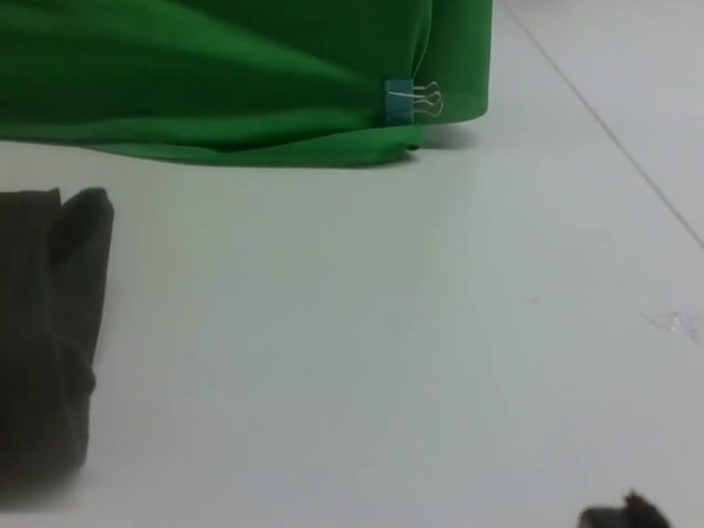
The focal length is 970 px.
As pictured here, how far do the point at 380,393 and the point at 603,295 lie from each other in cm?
15.5

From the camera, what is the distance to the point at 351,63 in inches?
25.38

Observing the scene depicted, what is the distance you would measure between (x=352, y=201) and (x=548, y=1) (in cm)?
55.8

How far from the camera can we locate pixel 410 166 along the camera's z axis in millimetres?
618

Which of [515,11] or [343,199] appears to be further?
[515,11]

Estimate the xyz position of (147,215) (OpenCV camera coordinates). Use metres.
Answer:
(-0.110, -0.026, 0.526)

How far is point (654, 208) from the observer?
603 millimetres

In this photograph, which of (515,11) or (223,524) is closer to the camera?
(223,524)

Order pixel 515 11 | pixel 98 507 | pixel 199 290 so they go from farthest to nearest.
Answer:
1. pixel 515 11
2. pixel 199 290
3. pixel 98 507

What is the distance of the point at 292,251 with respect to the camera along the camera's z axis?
1.665 ft

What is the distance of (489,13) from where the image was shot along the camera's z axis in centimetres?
64.4

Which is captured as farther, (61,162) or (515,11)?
(515,11)

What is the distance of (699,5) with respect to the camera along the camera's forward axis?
108.0 cm

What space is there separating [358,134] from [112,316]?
10.21 inches

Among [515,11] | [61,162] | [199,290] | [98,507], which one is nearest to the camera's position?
[98,507]

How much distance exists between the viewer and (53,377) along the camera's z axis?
1.087ft

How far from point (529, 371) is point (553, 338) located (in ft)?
0.111

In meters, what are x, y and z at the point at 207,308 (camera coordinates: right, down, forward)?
(-0.067, 0.021, 0.452)

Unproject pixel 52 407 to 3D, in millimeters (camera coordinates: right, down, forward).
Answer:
(-102, 49, 330)

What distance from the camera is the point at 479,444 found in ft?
1.249

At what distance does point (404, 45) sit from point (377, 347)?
265mm

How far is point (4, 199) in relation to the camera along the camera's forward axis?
1.593 ft

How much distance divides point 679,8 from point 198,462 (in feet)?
2.906
